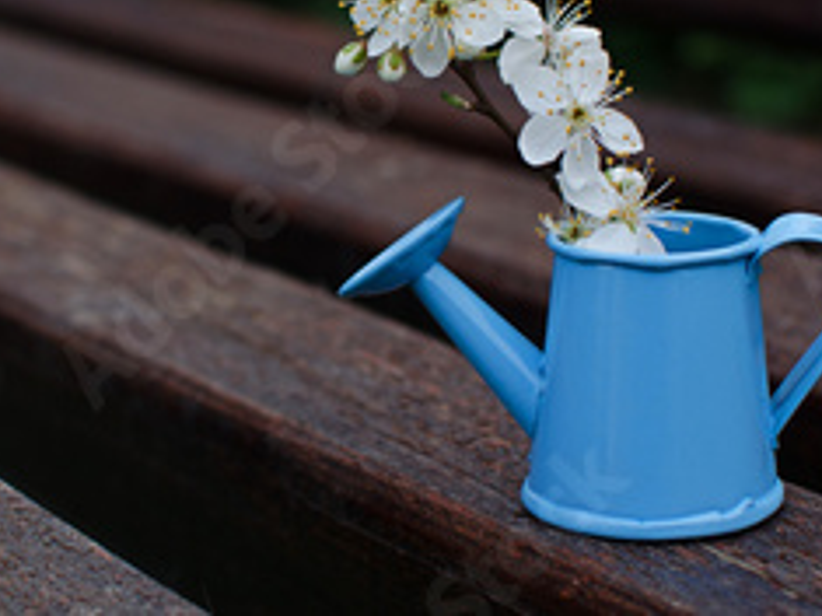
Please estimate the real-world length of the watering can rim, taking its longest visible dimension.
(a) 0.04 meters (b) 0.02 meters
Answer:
a
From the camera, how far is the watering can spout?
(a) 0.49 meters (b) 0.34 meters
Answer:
a
